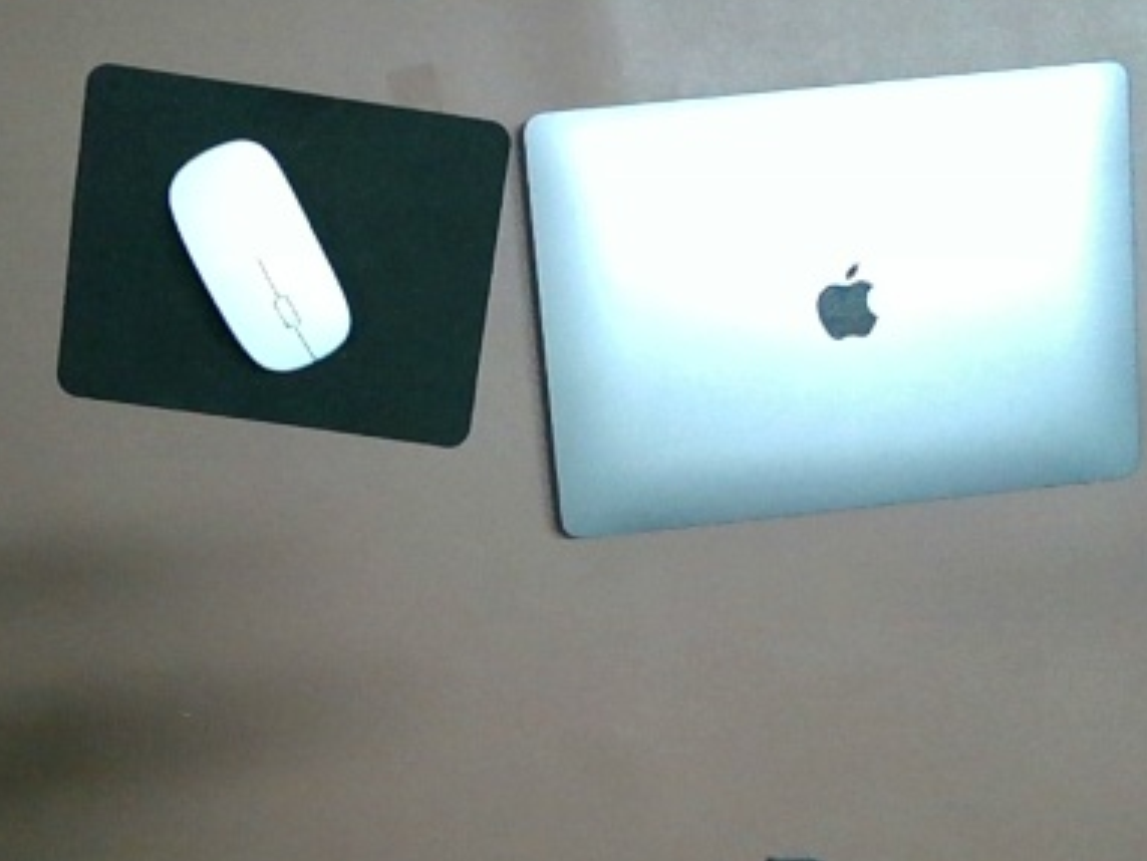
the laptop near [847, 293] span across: 21 cm
